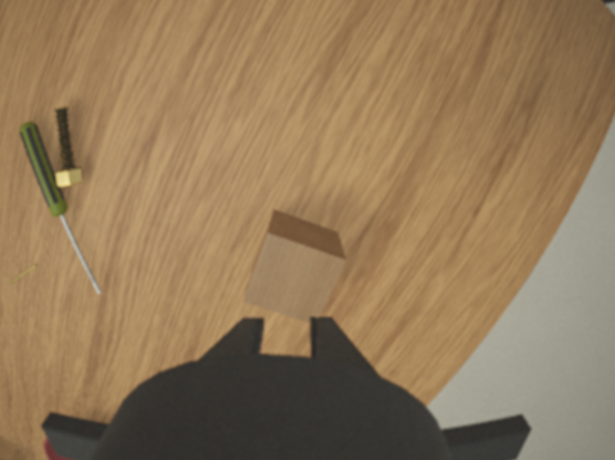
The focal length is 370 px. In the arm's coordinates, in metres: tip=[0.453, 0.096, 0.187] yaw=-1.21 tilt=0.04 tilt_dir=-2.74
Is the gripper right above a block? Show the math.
Block: at (296, 268)
Spot straight below the gripper: (294, 205)
Error right in the picture ≈ 0.001 m
Error up in the picture ≈ -0.024 m
Picture right, in the arm's axes = (cos(yaw), sin(yaw)) = (cos(-1.21), sin(-1.21)) = (0.353, -0.936)
Picture up, in the arm's axes = (-sin(yaw), cos(yaw)) = (0.936, 0.353)
Move = error right × picture right + error up × picture up = 0.001 × (0.353, -0.936) + (-0.024) × (0.936, 0.353) = (-0.022, -0.009) m
Goal = tip + move = (0.453, 0.096) + (-0.022, -0.009) = (0.431, 0.087) m
Distance to move = √((-0.022)² + (-0.009)²) = 0.024 m
Lined up (within 0.02 m)? 0.024 ≥ 0.02, so no
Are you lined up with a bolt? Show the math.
Bolt: at (68, 158)
Spot straight below the gripper: (294, 205)
Error right in the picture ≈ -0.157 m
Error up in the picture ≈ 0.044 m
Picture right, in the arm's axes = (cos(yaw), sin(yaw)) = (cos(-1.21), sin(-1.21)) = (0.353, -0.936)
Picture up, in the arm's axes = (-sin(yaw), cos(yaw)) = (0.936, 0.353)
Move = error right × picture right + error up × picture up = -0.157 × (0.353, -0.936) + 0.044 × (0.936, 0.353) = (-0.014, 0.162) m
Goal = tip + move = (0.453, 0.096) + (-0.014, 0.162) = (0.439, 0.258) m
Distance to move = √((-0.014)² + 0.162²) = 0.163 m
Lined up (within 0.02 m)? 0.163 ≥ 0.02, so no
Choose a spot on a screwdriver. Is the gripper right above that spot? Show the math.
Screwdriver: at (49, 182)
Spot straight below the gripper: (294, 205)
Error right in the picture ≈ -0.178 m
Error up in the picture ≈ 0.029 m
Picture right, in the arm's axes = (cos(yaw), sin(yaw)) = (cos(-1.21), sin(-1.21)) = (0.353, -0.936)
Picture up, in the arm's axes = (-sin(yaw), cos(yaw)) = (0.936, 0.353)
Move = error right × picture right + error up × picture up = -0.178 × (0.353, -0.936) + 0.029 × (0.936, 0.353) = (-0.036, 0.177) m
Goal = tip + move = (0.453, 0.096) + (-0.036, 0.177) = (0.417, 0.273) m
Distance to move = √((-0.036)² + 0.177²) = 0.181 m
Lined up (within 0.02 m)? 0.181 ≥ 0.02, so no
